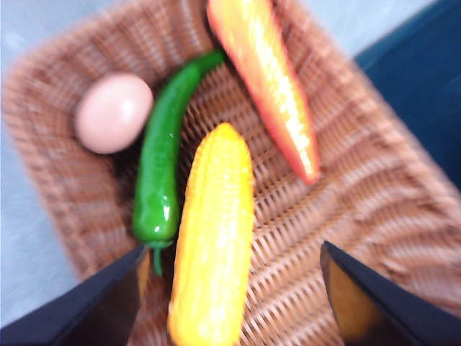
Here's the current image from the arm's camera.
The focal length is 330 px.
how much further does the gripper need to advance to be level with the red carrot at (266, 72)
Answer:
11.6cm
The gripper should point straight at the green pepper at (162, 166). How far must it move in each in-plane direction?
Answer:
left: 4.9cm, up: 0.0cm
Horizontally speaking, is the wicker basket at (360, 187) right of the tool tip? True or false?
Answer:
true
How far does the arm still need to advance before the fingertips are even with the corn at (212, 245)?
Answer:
5.3cm
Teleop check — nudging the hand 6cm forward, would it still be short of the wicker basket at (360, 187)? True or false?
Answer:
true
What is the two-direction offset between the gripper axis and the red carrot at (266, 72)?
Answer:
right: 1.9cm, up: 5.8cm
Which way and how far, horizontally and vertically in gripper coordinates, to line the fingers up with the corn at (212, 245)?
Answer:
left: 1.4cm, down: 3.1cm
